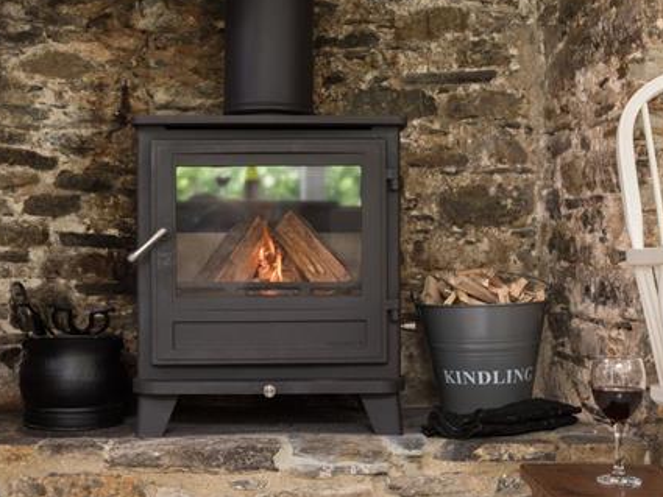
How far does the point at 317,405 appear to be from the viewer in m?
3.14

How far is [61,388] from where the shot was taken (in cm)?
279

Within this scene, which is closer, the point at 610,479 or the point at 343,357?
the point at 610,479

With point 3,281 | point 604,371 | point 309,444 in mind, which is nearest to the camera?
point 604,371

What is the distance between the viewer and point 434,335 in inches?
114

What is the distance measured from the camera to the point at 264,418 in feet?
9.72

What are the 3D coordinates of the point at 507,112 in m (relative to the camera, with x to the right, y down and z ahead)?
(0.53, -0.41, 3.36)

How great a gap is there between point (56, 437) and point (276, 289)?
2.09ft

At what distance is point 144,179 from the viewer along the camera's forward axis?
2.73 meters

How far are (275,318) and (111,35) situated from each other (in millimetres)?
1104

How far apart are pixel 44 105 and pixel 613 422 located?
1951 mm

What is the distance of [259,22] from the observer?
2897 millimetres

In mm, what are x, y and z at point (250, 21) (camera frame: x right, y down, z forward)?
(-212, -594, 2903)

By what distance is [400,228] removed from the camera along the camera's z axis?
3.05 metres

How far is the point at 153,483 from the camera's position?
2.62m

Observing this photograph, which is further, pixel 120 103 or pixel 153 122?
pixel 120 103

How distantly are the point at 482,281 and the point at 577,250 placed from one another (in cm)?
29

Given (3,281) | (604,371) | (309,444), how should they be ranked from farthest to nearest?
(3,281), (309,444), (604,371)

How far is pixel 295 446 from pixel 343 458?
0.12 meters

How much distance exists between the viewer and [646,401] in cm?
263

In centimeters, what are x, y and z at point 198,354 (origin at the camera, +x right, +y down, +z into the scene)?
(-32, 26, 275)

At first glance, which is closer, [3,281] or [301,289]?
[301,289]

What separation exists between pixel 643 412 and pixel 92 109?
1.76m
